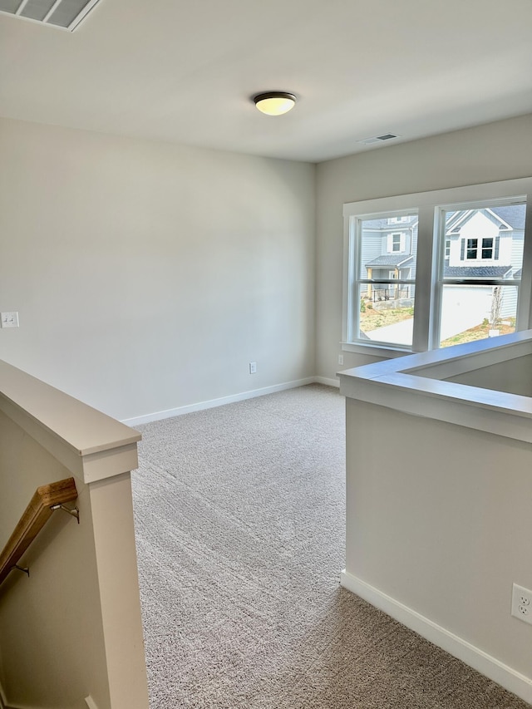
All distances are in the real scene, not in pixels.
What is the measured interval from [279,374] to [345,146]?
255 cm

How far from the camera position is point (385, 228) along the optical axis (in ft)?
17.1

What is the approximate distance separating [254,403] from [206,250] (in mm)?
1683

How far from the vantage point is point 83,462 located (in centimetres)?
121

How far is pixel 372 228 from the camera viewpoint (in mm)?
5336

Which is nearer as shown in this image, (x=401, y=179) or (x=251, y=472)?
(x=251, y=472)

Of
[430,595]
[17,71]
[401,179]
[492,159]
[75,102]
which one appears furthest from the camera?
[401,179]

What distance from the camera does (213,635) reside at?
79.4 inches

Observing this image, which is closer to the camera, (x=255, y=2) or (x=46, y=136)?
(x=255, y=2)

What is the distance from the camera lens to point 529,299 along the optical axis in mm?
4070

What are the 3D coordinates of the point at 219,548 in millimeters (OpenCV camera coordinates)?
(-252, 1046, 2627)

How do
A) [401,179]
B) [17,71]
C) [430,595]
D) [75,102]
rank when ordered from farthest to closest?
[401,179] → [75,102] → [17,71] → [430,595]

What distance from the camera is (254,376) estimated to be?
551cm

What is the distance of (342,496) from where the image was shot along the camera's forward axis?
10.5ft

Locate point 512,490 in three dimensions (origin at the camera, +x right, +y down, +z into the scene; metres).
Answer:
(0.82, 0.45, 1.63)

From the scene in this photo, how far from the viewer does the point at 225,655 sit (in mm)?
1907

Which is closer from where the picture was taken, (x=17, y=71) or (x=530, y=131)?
(x=17, y=71)

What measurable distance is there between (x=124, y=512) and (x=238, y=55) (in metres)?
2.41

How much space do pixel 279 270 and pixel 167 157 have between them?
5.66 feet

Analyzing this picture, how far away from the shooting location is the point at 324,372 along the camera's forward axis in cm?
604

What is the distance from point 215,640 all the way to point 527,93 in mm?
3793

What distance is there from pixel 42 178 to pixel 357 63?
8.36ft

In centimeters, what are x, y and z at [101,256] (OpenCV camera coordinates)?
(-142, -85, 423)
